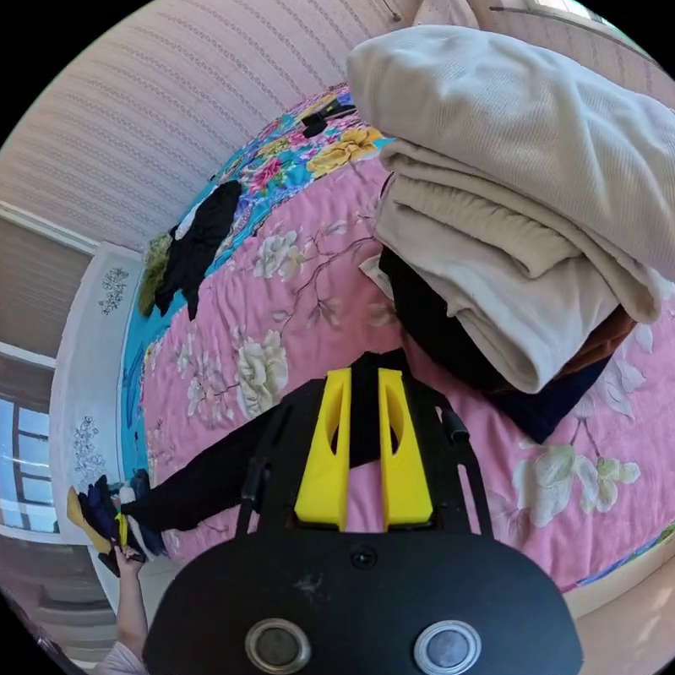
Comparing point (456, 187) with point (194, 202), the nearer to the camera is point (456, 187).
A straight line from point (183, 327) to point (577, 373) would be 87.3 centimeters long.
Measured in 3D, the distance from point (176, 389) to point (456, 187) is 77.0 centimeters.
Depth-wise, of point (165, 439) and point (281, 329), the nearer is point (281, 329).
